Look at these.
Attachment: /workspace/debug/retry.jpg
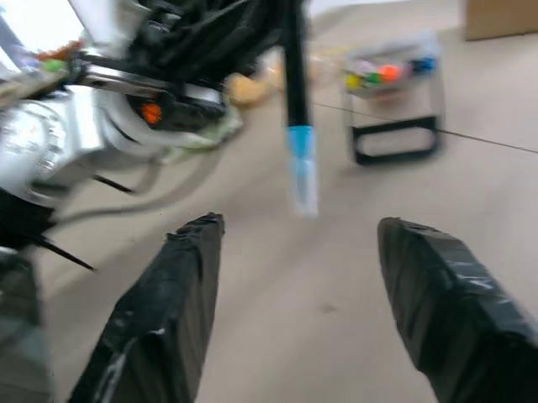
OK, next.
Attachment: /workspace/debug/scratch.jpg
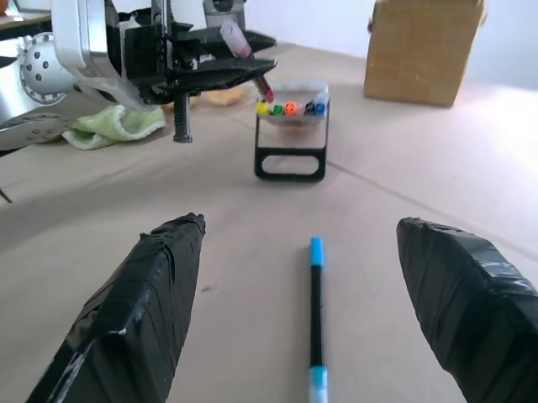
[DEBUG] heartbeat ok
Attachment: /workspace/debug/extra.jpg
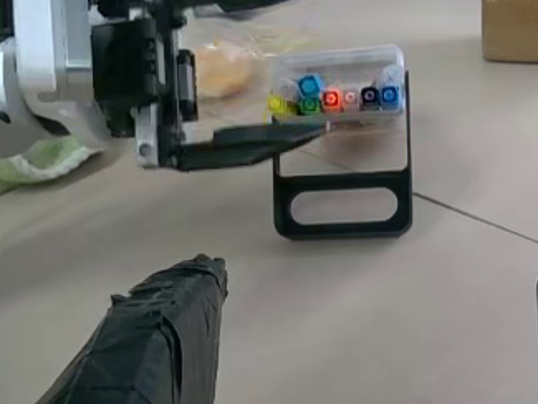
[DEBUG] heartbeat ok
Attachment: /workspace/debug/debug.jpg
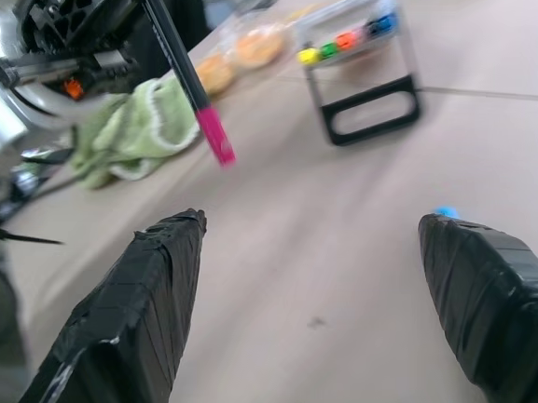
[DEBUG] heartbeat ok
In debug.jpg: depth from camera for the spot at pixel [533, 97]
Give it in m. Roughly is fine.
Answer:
about 0.24 m
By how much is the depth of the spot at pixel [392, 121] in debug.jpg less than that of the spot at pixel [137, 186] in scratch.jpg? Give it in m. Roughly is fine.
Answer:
0.09 m
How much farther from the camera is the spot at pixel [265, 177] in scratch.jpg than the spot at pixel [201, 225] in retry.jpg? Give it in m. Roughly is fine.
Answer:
0.27 m
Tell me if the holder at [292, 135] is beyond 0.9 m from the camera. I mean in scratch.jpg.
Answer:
no
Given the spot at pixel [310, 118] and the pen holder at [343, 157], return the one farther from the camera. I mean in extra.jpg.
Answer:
the pen holder at [343, 157]
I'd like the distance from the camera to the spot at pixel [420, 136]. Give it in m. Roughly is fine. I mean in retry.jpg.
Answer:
about 0.31 m
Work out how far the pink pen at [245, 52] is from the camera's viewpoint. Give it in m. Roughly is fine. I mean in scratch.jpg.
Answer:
about 0.26 m
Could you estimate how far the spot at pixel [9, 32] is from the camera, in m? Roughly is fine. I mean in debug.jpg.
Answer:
about 0.19 m
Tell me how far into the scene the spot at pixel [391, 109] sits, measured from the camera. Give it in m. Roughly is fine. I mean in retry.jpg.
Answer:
about 0.36 m
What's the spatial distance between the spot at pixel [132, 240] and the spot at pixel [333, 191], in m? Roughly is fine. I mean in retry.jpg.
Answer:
about 0.21 m
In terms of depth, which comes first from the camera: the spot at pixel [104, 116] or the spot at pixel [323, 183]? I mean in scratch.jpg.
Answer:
the spot at pixel [323, 183]
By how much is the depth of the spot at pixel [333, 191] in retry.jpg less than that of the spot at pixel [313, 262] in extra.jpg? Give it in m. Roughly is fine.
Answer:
0.06 m
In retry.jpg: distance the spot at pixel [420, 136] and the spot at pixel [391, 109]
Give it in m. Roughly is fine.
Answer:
about 0.06 m
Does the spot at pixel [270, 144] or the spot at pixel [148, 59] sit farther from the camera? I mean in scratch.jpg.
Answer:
the spot at pixel [270, 144]
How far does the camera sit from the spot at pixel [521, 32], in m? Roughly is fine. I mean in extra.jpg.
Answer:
about 0.50 m
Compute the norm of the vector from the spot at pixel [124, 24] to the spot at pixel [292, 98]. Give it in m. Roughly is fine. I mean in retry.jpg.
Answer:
about 0.11 m
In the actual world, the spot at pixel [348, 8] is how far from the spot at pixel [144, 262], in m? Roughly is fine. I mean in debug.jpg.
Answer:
about 0.28 m
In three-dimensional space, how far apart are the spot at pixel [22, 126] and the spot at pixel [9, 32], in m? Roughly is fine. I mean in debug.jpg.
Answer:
about 0.05 m
